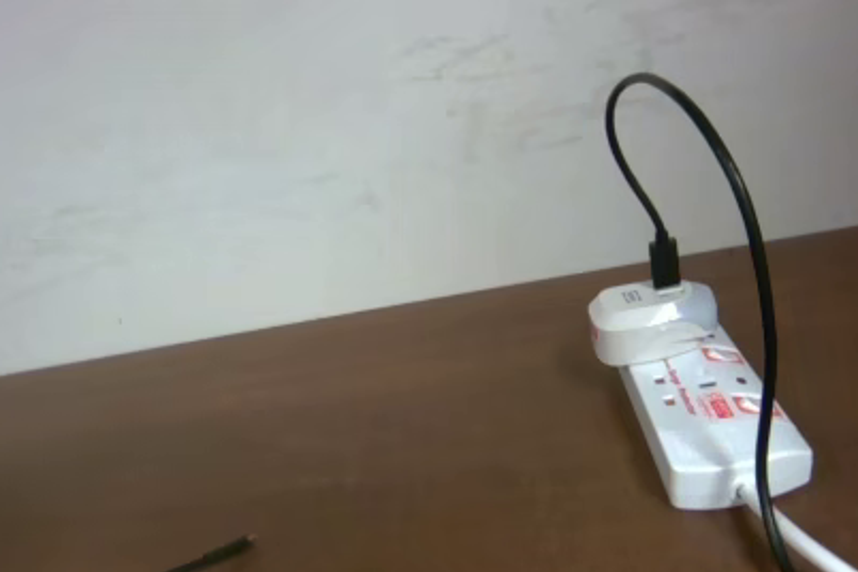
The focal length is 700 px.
How wide must the gripper open to fit around the white adapter at (649, 323)?
[A] 2.7 in
[B] 4.1 in
[C] 1.8 in
-> C
What's the depth of the white adapter at (649, 323) in this frame?
[A] 7.4 in
[B] 15.5 in
-> B
Length of the white adapter at (649, 323)?
[A] 2.8 in
[B] 0.4 in
[C] 0.8 in
[D] 1.5 in
-> A
